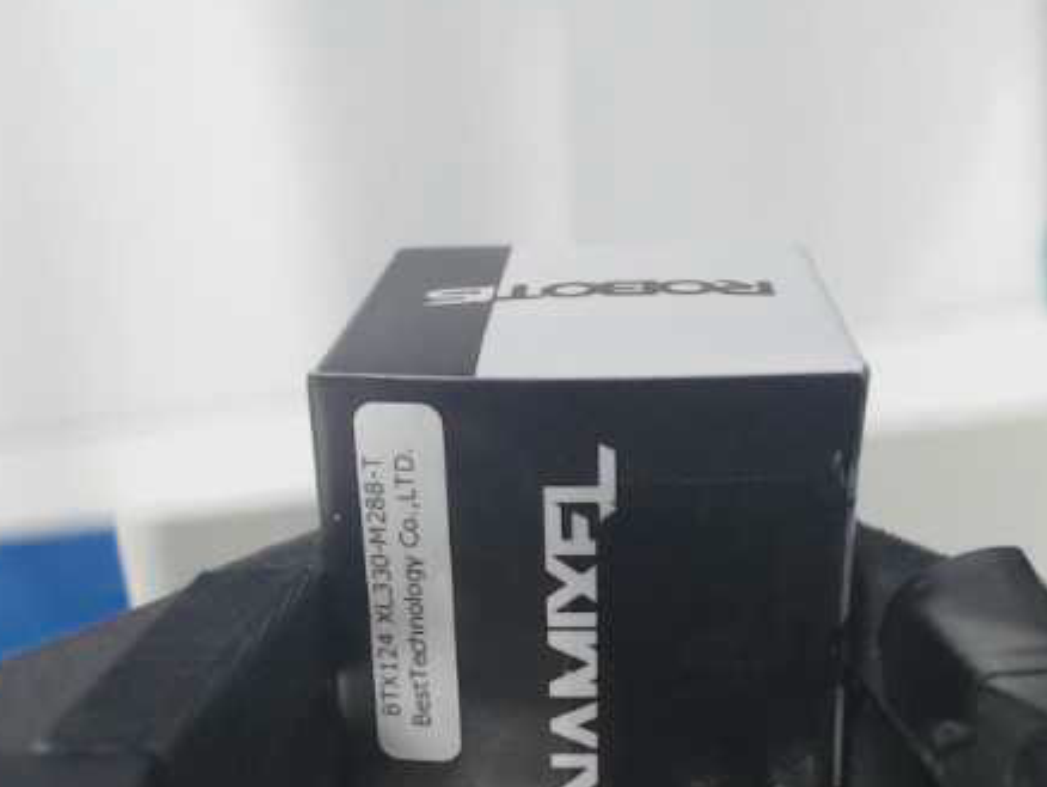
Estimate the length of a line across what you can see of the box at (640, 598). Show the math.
Actual size ~ 4.4 cm
Endpoints: (334, 596), (847, 600)
Size in pixels = sqrt((847 - 334)**2 + (600 - 596)**2) = 513 px
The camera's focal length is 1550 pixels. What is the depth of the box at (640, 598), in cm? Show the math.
Distance from the camera = focal length * actual size / size in pixels = 1550 * 4.4 / 513 = 13.3 cm
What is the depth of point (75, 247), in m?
0.255
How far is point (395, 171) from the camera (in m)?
0.248
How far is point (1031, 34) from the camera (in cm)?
23.6
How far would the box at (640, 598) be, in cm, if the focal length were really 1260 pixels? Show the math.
Distance from the camera = focal length * actual size / size in pixels = 1260 * 4.4 / 513 = 10.8 cm
